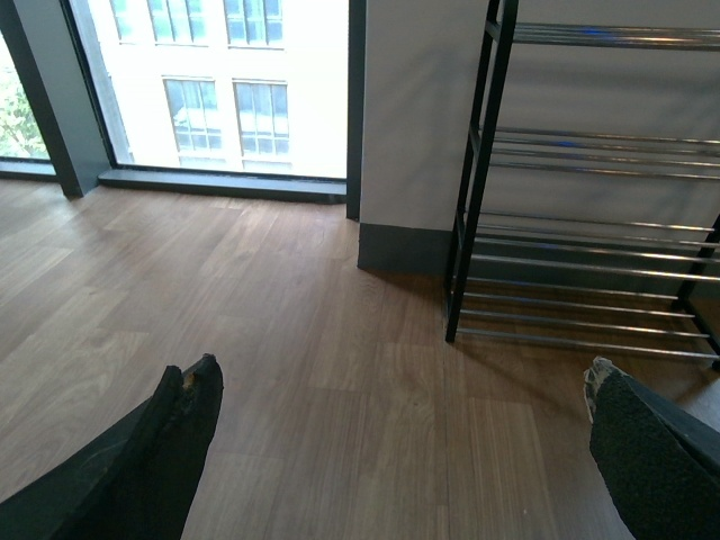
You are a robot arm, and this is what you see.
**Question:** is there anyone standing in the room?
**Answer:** no, nobody's there

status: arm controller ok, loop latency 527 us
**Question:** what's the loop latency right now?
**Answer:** 527 us

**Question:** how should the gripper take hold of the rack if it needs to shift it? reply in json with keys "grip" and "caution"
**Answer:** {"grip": "close on one of the black side posts or a metal bar", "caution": "move it slowly and keep it upright so it doesn't tip"}

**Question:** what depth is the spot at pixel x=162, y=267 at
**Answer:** 108.3 centimetres

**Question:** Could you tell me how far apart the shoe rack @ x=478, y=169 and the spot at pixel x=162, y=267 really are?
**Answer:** 78.2 centimetres

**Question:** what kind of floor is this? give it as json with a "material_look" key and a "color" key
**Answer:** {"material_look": "wood planks", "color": "brown"}

